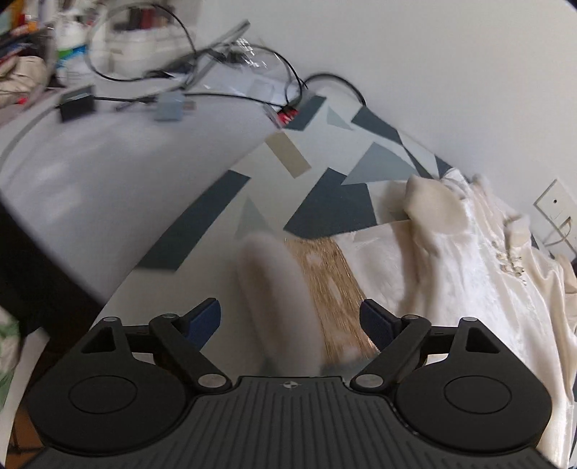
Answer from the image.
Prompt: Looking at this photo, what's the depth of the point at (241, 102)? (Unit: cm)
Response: 35.2

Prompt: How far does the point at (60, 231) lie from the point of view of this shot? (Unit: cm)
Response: 16.5

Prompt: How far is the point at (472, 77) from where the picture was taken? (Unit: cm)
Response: 35.2

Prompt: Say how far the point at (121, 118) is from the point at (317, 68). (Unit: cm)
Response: 38.9

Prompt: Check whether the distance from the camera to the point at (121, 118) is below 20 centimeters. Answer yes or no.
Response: No.

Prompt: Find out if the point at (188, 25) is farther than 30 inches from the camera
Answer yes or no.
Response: No.

